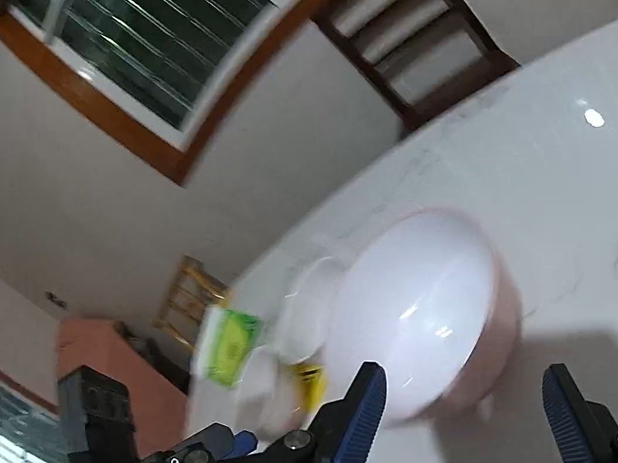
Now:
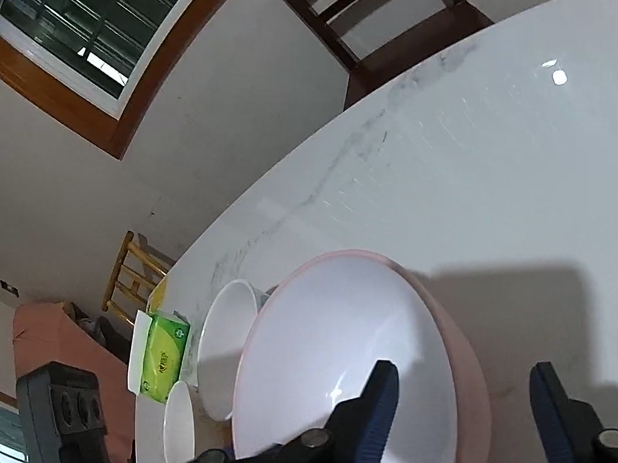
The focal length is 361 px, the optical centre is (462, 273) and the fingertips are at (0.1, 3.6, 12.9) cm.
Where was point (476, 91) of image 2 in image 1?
[508, 120]
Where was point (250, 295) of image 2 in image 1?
[335, 269]
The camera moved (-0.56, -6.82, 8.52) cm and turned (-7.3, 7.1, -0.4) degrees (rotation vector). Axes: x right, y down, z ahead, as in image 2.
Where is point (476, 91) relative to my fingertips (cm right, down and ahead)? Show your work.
Match in image 1: (508, 120)
Lens distortion: too large to triangulate
Estimated depth: about 28.6 cm
Right of the camera: about 1.2 cm
Down from the camera: about -15.9 cm
From the fingertips = (right, down, depth) - fingertips = (1.2, -15.9, 28.6) - (0.1, 3.6, 12.9) = (1.1, -19.5, 15.7) cm
Would closing now pinch that exact spot? no
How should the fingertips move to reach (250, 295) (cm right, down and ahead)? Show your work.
Match in image 1: (335, 269)
Lens distortion: large, but it has little effect on this depth
With the camera's turn undone = (335, 269) rotated by (7.3, -7.1, 0.4) degrees = (281, 220)
Disparity in y = 220 - 295 = -75 px
Pixels from centre = 220 - 273 = -53 px
Depth = (focal length * move down - pixels from centre * move ahead) / disparity = (361 * (-6.82) - (-53) * 8.52) / (-75) = (-2462.02 - (-451.56)) / (-75) = -2010.46 / (-75) = 26.8 cm
Right of the camera: about -18.0 cm
Down from the camera: about 1.9 cm
From the fingertips = (right, down, depth) - fingertips = (-18.0, 1.9, 26.8) - (0.1, 3.6, 12.9) = (-18.1, -1.7, 13.9) cm
Would closing now pinch that exact spot? no
